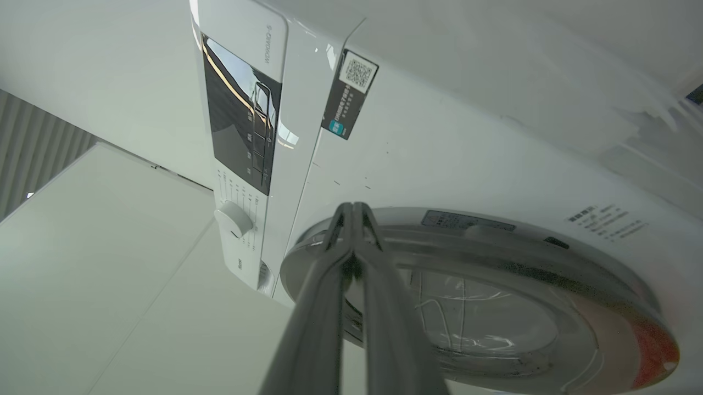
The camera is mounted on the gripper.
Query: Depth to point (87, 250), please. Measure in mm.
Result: Estimated at 1088 millimetres.
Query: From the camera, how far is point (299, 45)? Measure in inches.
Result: Point (299, 45) sits about 7.5 inches away.
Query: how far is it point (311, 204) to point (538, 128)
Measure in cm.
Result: Around 21.5 centimetres.
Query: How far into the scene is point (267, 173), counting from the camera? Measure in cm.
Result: About 29.2 centimetres.
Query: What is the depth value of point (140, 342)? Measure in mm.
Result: 990 millimetres or so.
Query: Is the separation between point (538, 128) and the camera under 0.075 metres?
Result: no
